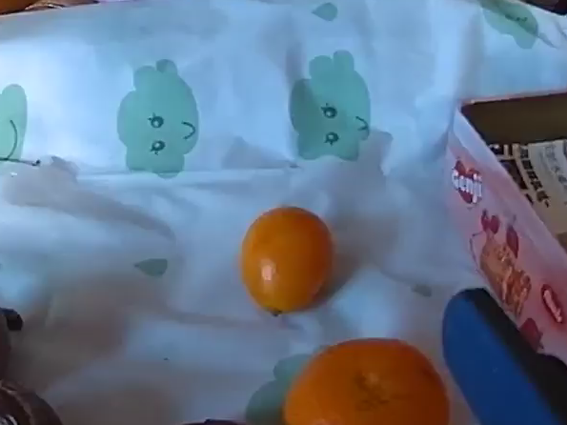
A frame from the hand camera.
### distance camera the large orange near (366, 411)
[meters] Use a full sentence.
From the viewpoint of this photo, the large orange near (366, 411) is 0.134 m away.

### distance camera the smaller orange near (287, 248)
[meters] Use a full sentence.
From the viewpoint of this photo, the smaller orange near (287, 248) is 0.204 m away.

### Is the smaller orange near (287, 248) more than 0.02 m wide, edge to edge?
Yes

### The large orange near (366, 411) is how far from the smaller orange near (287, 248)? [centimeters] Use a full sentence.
distance from the smaller orange near (287, 248) to the large orange near (366, 411) is roughly 7.7 cm

